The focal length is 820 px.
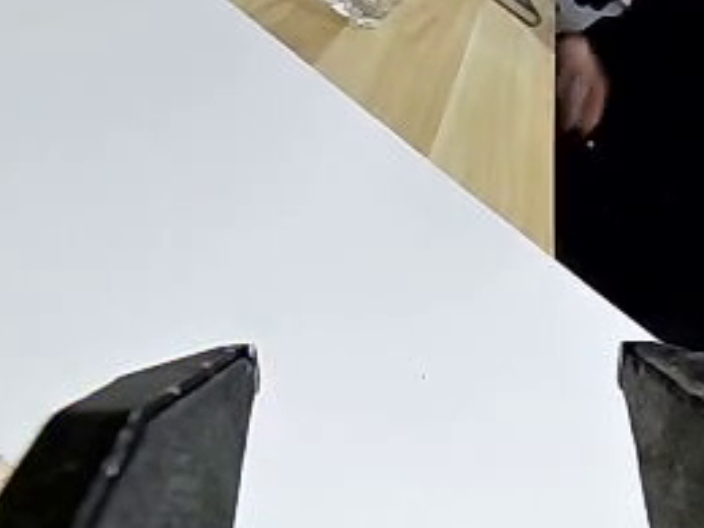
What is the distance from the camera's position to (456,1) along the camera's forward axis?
34.63 inches

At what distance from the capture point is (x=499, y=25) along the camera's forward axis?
2.997ft

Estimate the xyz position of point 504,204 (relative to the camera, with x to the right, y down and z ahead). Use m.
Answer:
(0.102, -0.039, 0.542)

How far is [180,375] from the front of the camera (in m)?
0.085

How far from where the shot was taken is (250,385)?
10.4 cm

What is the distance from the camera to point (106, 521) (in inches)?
2.50

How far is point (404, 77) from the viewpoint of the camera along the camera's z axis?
0.582 metres

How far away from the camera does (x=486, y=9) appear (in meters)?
0.921

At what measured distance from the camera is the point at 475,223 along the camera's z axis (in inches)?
17.48

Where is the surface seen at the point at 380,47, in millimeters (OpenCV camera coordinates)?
(21, -150, 591)

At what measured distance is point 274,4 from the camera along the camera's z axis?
0.517 meters

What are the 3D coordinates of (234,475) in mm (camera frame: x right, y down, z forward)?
(-14, 25, 97)
